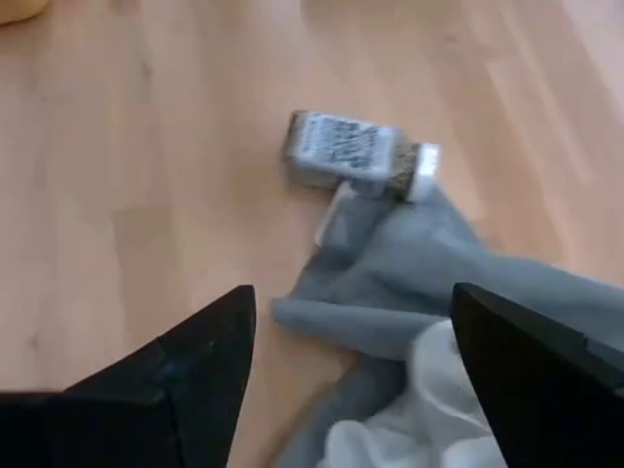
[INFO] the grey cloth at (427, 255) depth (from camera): 0.245 m.
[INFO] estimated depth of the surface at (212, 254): 0.316 m.
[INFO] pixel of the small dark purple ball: Not found.
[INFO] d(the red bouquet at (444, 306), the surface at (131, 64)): Red bouquet not visible.
